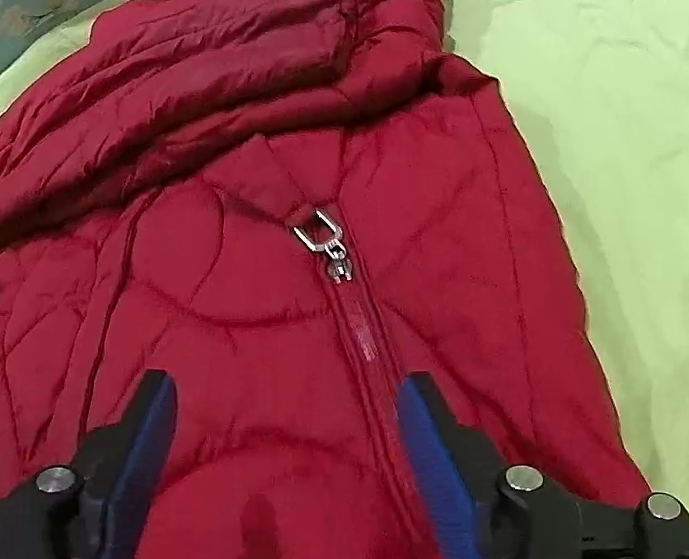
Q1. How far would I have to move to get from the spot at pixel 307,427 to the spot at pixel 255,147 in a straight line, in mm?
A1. 154 millimetres

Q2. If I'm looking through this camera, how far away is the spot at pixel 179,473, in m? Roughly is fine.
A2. 0.18 metres

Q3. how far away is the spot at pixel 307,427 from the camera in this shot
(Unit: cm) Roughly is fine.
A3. 18 centimetres

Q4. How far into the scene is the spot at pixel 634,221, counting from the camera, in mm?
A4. 200 millimetres

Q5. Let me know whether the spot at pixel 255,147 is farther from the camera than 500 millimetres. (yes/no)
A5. no

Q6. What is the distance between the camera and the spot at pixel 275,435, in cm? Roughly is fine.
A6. 18 centimetres

